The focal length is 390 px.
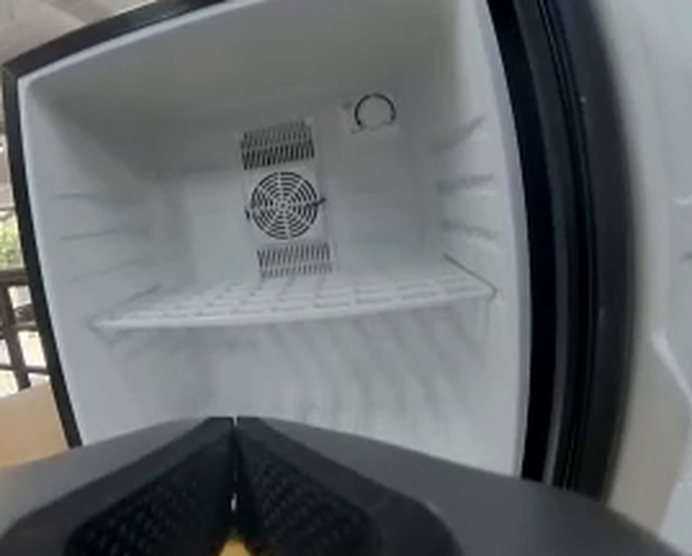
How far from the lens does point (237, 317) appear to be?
12.13 inches

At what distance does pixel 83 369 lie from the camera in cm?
30.2

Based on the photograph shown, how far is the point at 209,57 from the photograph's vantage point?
0.278 meters

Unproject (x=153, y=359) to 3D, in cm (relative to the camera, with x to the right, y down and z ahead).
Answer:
(-21.9, 10.0, 41.4)

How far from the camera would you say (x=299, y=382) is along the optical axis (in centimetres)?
49.9

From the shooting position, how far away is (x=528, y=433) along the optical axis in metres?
0.282

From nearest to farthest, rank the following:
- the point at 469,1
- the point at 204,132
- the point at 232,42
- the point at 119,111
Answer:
the point at 469,1
the point at 232,42
the point at 119,111
the point at 204,132

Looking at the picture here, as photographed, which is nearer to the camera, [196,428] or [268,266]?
[196,428]

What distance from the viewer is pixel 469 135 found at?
0.944 ft

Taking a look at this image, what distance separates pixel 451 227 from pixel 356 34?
20.7 centimetres

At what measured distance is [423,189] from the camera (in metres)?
0.445

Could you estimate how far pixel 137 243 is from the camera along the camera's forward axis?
408 millimetres

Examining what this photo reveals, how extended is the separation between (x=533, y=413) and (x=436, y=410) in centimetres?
18.8

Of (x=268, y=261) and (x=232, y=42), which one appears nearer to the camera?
(x=232, y=42)

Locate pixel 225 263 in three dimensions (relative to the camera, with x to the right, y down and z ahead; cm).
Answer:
(-15.0, -1.6, 47.3)

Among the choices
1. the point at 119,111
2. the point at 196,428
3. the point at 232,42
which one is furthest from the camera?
the point at 119,111

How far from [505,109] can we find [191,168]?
36.3 centimetres

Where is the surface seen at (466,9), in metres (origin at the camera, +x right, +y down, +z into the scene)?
(0.089, -0.171, 0.227)

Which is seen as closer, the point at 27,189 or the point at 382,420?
the point at 27,189

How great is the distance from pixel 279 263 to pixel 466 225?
0.741 feet

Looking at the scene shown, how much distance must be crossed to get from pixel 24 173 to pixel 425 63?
38.2cm

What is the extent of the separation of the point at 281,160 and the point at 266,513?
0.405 m

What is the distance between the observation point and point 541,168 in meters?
0.236
